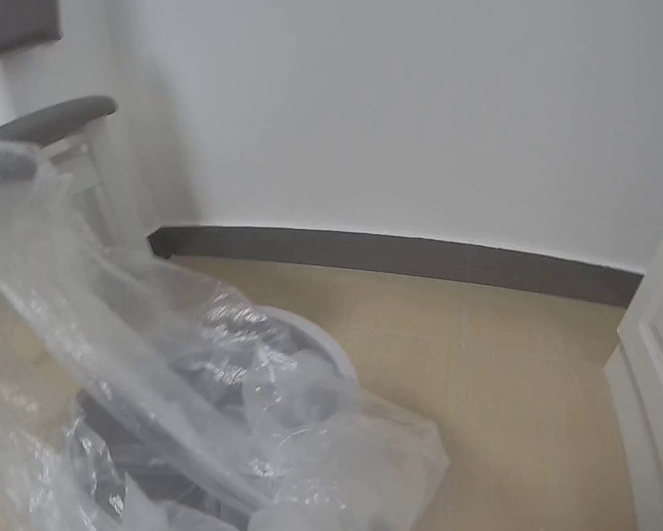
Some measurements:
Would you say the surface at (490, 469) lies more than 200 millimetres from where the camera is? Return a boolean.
True

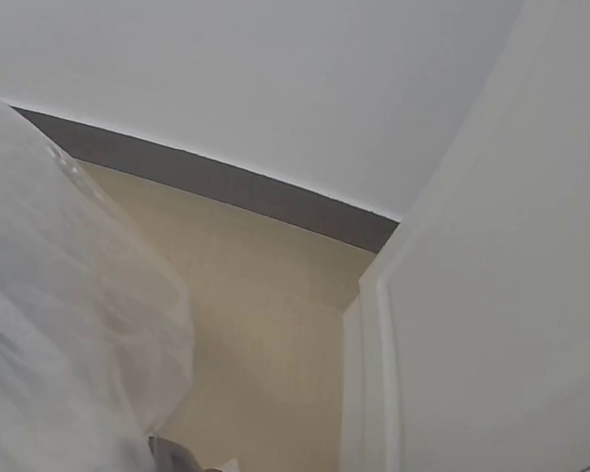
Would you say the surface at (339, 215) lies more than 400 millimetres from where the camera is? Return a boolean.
True

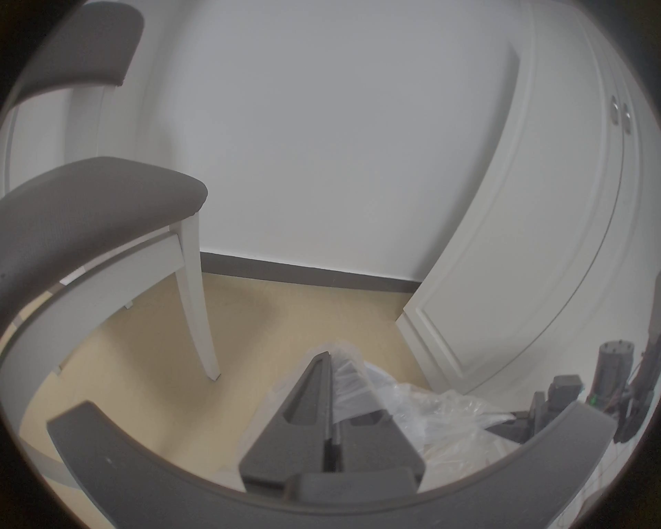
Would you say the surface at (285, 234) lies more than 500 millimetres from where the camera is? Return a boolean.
True

